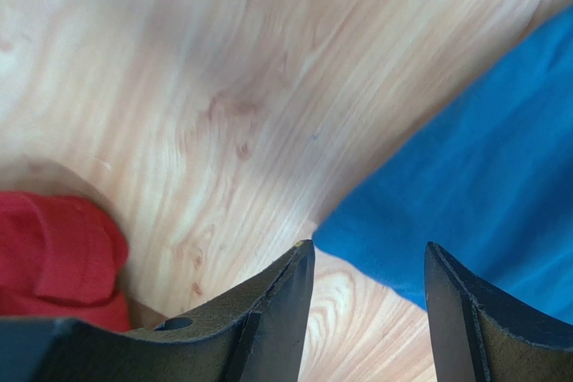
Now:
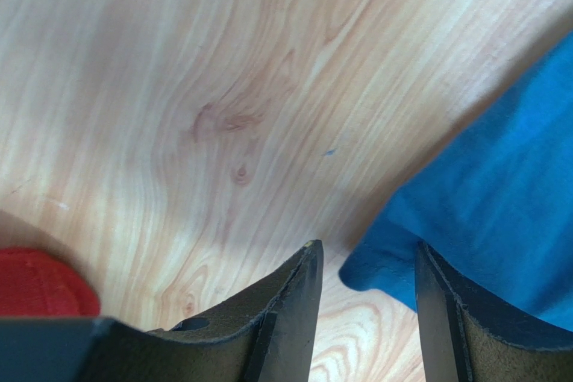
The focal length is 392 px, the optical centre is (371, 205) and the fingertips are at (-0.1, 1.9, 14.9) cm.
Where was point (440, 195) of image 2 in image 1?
[399, 184]
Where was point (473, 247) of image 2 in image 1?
[427, 230]
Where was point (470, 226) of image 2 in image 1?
[423, 212]
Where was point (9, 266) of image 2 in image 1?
[64, 208]
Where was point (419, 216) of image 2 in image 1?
[383, 200]
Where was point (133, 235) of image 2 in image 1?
[158, 194]
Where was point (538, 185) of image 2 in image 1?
[481, 181]
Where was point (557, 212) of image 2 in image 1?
[497, 206]
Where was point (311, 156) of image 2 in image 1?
[299, 140]
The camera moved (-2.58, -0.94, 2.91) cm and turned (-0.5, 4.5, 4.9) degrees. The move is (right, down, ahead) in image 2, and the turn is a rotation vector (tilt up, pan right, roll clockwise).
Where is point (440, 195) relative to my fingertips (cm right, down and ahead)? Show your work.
Match in image 1: (399, 184)
Lens distortion: small
With the camera's turn undone = (399, 184) rotated by (0.5, -4.5, -4.9) degrees = (366, 180)
Shift in x = 366 - 440 = -74 px
Pixels from centre = 366 - 371 = -5 px
Depth = (focal length · move right - pixels from centre · move ahead) / shift = (392 · (-2.58) - (-5) · 2.91) / (-74) = (-1011.36 - (-14.55)) / (-74) = -996.81 / (-74) = 13.5 cm
Right of the camera = (x - centre x) · depth / focal length = (440 - 371) · 13.5 / 392 = 2.4 cm
Down from the camera = (y - centre y) · depth / focal length = (195 - 205) · 13.5 / 392 = -0.3 cm
From the fingertips = (right, down, depth) - fingertips = (2.4, -0.3, 13.5) - (-0.1, 1.9, 14.9) = (2.5, -2.2, -1.4) cm
Would closing now pinch that exact spot? no
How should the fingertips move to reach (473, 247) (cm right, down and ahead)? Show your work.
Match in image 1: (427, 230)
Lens distortion: small
With the camera's turn undone = (427, 230) rotated by (0.5, -4.5, -4.9) degrees = (398, 223)
Shift in x = 398 - 473 = -75 px
Pixels from centre = 398 - 371 = 27 px
Depth = (focal length · move right - pixels from centre · move ahead) / shift = (392 · (-2.58) - 27 · 2.91) / (-75) = (-1011.36 - 78.57) / (-75) = -1089.93 / (-75) = 14.5 cm
Right of the camera = (x - centre x) · depth / focal length = (473 - 371) · 14.5 / 392 = 3.8 cm
Down from the camera = (y - centre y) · depth / focal length = (247 - 205) · 14.5 / 392 = 1.6 cm
From the fingertips = (right, down, depth) - fingertips = (3.8, 1.6, 14.5) - (-0.1, 1.9, 14.9) = (3.9, -0.3, -0.4) cm
Would closing now pinch that exact spot? maybe
